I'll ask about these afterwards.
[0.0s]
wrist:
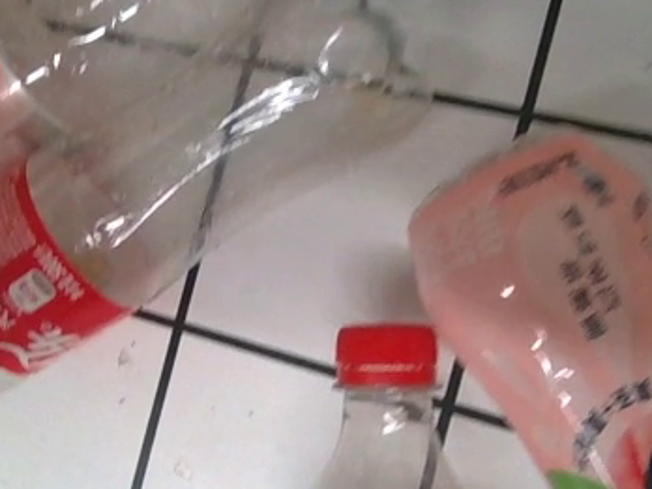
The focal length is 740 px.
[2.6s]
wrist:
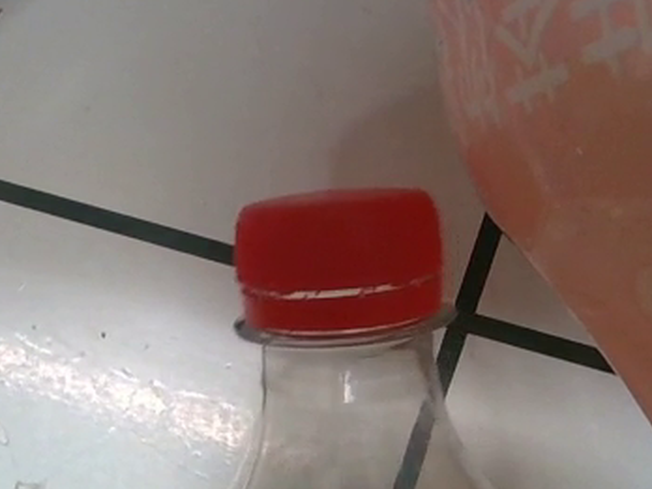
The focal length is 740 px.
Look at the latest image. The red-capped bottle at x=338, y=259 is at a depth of 10 cm.
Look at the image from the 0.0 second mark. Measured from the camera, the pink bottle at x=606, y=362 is 18 cm away.
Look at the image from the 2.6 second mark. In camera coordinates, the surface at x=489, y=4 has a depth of 8 cm.
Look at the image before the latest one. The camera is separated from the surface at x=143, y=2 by 28 cm.
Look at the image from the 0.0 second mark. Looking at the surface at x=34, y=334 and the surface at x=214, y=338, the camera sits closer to the surface at x=34, y=334.
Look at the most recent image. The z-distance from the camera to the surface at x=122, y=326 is 14 cm.
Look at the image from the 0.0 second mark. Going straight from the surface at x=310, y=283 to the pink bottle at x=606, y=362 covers 11 cm.
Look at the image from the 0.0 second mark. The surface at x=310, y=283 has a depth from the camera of 26 cm.
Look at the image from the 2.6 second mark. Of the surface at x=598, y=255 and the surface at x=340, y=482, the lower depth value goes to the surface at x=598, y=255.
